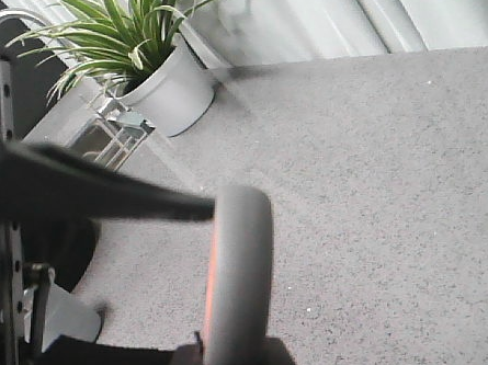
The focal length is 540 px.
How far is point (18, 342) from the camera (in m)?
0.196
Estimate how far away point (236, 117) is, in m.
1.004
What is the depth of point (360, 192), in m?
0.616
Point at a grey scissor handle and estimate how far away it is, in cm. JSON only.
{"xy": [238, 274], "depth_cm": 9.4}
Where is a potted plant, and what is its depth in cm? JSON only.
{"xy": [145, 45], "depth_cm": 100.8}
